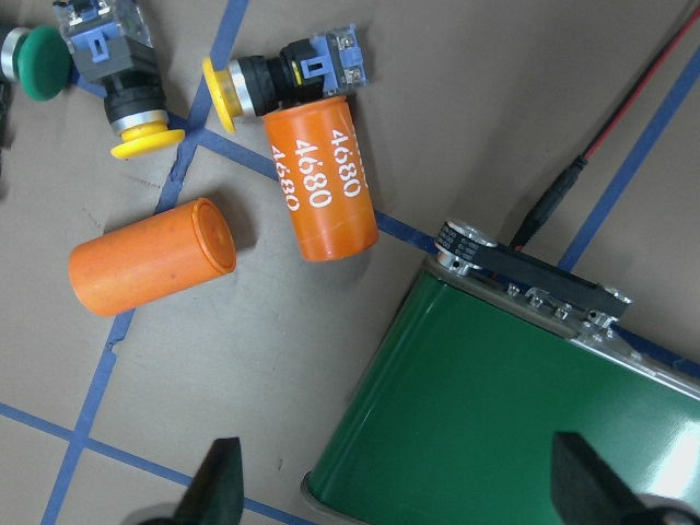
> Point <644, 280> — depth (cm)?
32.1 cm
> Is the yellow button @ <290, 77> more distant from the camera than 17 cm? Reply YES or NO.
YES
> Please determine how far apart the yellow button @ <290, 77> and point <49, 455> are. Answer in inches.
12.7 in
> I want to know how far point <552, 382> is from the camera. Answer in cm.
26.4 cm
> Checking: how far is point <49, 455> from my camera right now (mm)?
368 mm
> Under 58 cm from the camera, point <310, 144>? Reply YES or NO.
YES
